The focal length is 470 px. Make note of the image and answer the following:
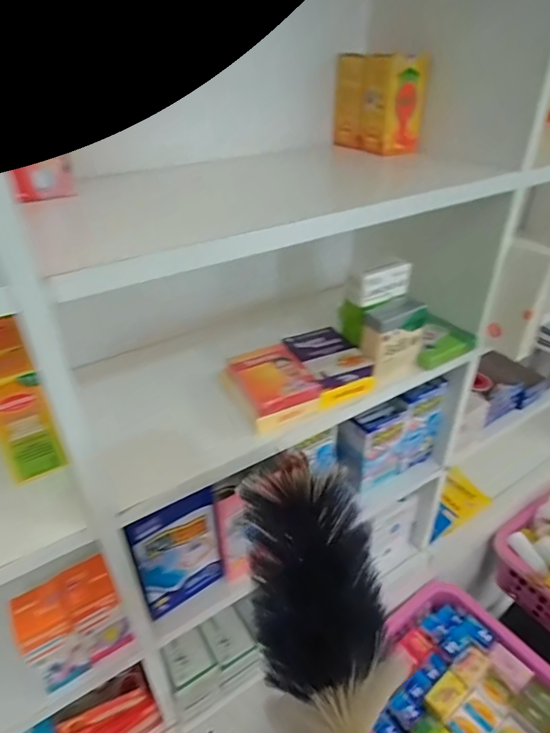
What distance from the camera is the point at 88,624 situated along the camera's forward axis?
46.5 cm

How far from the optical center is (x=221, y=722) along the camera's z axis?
0.645 m

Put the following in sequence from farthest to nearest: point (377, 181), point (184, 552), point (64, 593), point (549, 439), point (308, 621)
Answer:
point (549, 439) → point (377, 181) → point (184, 552) → point (64, 593) → point (308, 621)

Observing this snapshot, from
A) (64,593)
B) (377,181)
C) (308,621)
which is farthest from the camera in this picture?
(377,181)

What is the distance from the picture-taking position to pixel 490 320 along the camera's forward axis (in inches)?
23.58

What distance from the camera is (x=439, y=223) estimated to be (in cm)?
58.5

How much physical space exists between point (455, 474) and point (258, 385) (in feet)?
2.137

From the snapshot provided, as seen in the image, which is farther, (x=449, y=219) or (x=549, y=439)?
(x=549, y=439)

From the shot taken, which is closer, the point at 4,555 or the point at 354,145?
the point at 354,145

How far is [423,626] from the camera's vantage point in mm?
861

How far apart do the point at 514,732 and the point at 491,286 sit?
0.699 m

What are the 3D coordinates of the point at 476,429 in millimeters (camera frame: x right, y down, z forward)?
(319, 100, 740)

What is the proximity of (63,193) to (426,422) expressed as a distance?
0.545 meters

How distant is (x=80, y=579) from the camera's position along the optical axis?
0.476 metres

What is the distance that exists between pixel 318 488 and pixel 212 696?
46.5cm

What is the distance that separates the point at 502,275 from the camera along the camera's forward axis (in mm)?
557

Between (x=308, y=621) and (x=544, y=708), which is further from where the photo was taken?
(x=544, y=708)

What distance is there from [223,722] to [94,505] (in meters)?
0.458

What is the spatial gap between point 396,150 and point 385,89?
0.228 feet

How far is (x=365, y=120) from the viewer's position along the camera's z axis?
1.863ft

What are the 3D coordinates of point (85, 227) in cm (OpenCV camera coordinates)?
(-20.4, -15.0, 50.5)

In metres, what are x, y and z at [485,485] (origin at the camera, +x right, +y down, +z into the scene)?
(0.558, 0.316, 1.243)

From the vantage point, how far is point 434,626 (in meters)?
0.853
